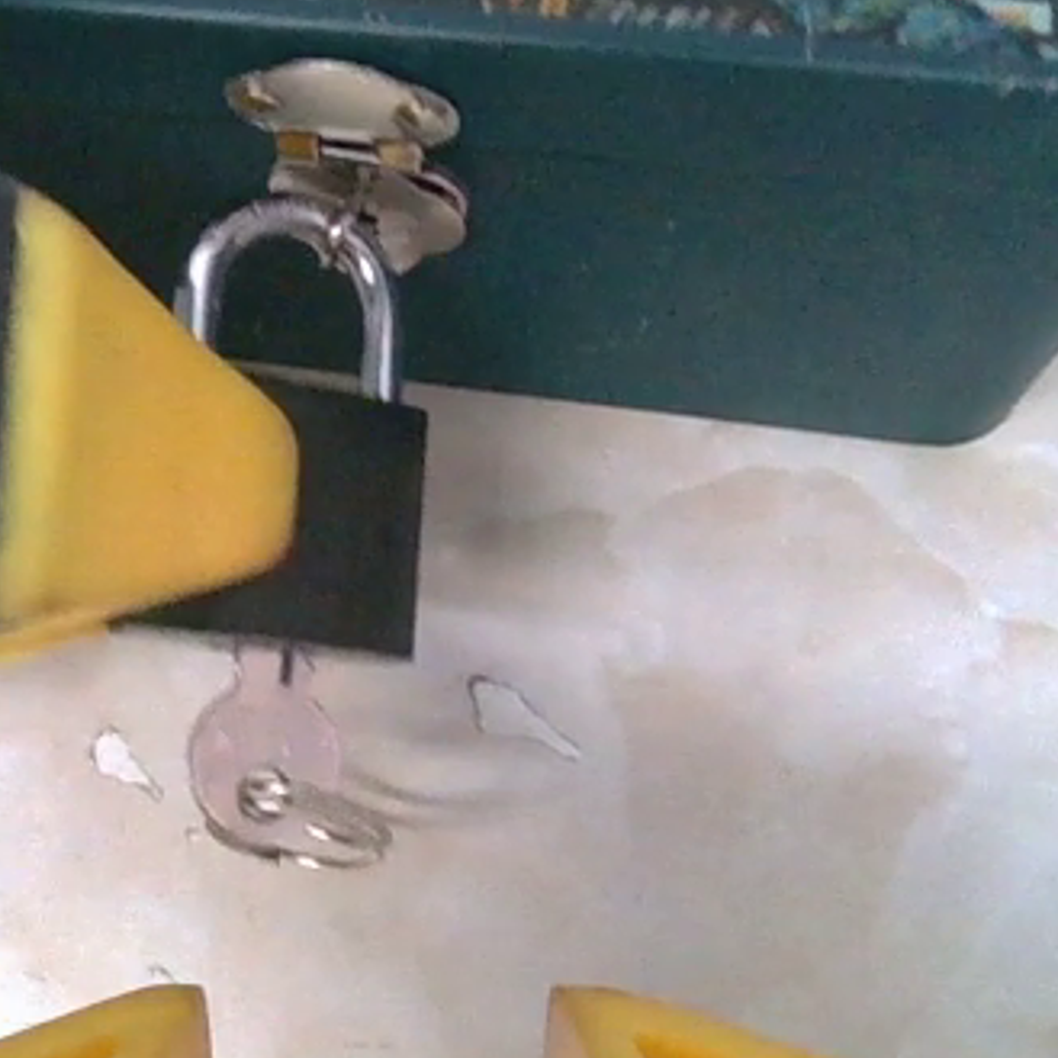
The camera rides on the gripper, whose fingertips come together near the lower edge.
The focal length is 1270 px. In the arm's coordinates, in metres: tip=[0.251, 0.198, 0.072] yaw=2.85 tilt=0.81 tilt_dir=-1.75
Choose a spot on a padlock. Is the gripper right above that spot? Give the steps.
Padlock: pixel (345, 522)
Where the gripper would land: (441, 1045)
Gap right in the picture ≈ -0.006 m
Gap up in the picture ≈ 0.050 m
Picture right, in the arm's axes = (cos(yaw), sin(yaw)) = (cos(2.85), sin(2.85)) = (-0.958, 0.287)
Picture up, in the arm's axes = (-sin(yaw), cos(yaw)) = (-0.287, -0.958)
Move = gap right × picture right + gap up × picture up = -0.006 × (-0.958, 0.287) + 0.050 × (-0.287, -0.958) = (-0.009, -0.050) m
Goal = tip + move = (0.251, 0.198) + (-0.009, -0.050) = (0.242, 0.148) m
Distance to move = √((-0.009)² + (-0.050)²) = 0.051 m
Lined up (within 0.02 m)? 0.051 ≥ 0.02, so no
